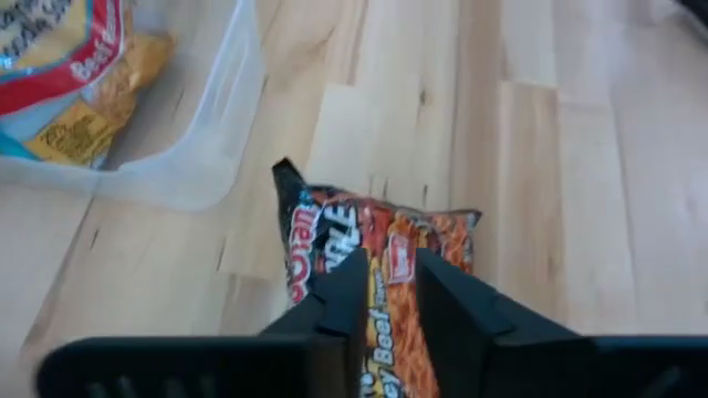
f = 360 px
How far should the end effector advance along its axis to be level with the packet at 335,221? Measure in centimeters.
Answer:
About 6.2 centimeters
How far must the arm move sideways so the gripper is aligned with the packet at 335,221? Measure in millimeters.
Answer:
Left by 21 millimeters
